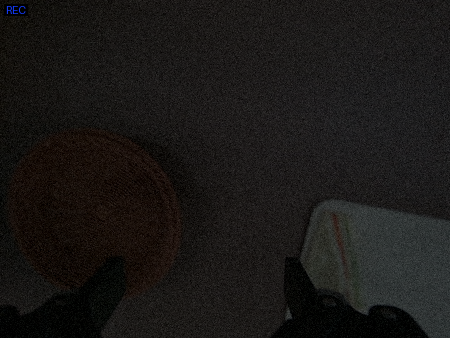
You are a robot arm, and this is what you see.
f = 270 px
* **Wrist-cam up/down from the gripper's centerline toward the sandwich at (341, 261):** down
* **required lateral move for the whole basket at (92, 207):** left
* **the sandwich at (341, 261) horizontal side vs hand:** right
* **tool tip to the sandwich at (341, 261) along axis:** 26.5 cm
